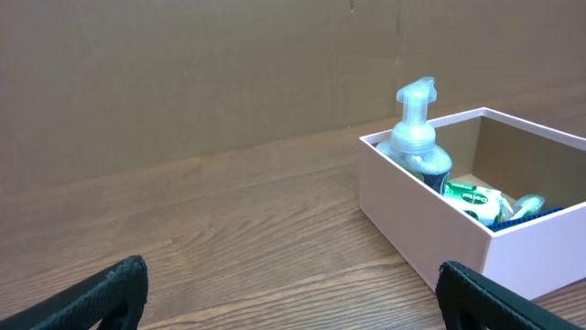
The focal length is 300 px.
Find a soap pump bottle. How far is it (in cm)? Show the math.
Position in the image: (412, 149)
Opposite edges: (377, 147), (435, 135)
Span in pixels = √((435 - 377)² + (147 - 135)²) = 59 px
Actual span ≈ 6.1 cm
Distance = focal length × actual span / span in pixels = 300 × 6.1 / 59 = 31.0 cm
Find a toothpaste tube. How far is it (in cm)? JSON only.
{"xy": [481, 201], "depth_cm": 33.7}
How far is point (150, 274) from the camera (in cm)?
33.7
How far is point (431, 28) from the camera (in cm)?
60.5
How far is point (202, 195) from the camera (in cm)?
47.3
